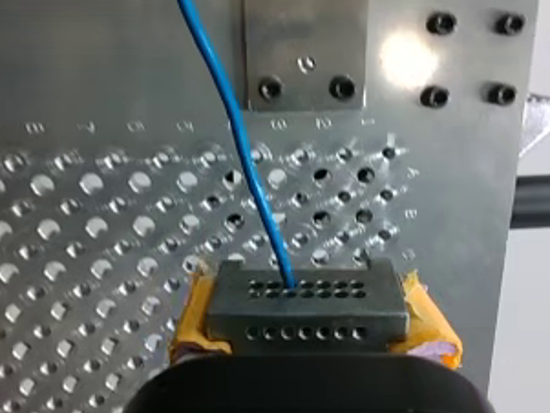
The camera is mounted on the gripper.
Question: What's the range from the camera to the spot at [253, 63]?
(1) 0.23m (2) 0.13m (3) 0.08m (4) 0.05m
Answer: 1

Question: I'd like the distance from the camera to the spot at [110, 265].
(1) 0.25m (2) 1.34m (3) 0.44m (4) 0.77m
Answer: 1

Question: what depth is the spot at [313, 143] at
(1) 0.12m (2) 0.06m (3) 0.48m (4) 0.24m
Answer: 4

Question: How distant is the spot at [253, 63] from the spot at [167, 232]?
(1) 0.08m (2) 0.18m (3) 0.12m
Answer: 1

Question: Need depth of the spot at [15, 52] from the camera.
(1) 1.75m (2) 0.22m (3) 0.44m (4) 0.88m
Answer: 2

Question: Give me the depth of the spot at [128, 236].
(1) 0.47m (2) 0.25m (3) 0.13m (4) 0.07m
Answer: 2

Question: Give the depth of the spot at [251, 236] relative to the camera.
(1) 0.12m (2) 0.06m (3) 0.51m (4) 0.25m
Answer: 4

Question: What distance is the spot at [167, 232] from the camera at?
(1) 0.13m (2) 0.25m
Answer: 2

